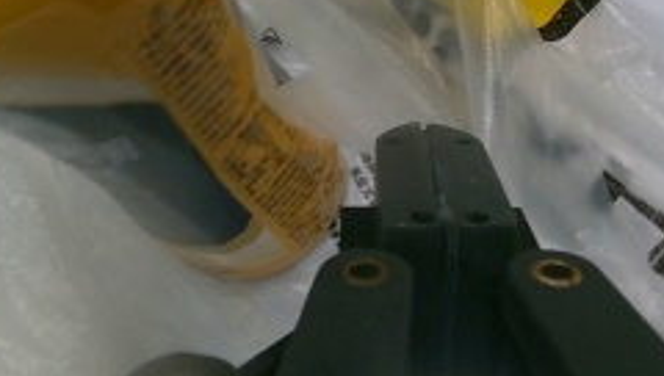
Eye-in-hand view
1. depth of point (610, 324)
Point (610, 324) sits about 2.4 inches away.
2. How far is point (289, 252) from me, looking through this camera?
The depth is 6.8 inches.
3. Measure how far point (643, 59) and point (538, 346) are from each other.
Around 5.9 inches.
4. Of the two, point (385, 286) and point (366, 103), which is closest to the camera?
Point (385, 286) sits closer.
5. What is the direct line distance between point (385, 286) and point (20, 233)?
6.7 inches or so.
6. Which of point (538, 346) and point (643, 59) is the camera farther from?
I'd go with point (643, 59).
